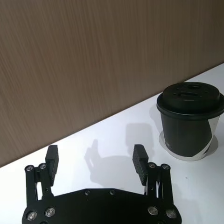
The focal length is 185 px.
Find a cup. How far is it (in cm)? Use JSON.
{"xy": [192, 122], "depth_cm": 23.3}
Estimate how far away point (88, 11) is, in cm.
32.8
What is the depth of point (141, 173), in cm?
15.5
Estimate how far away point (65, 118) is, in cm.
38.0
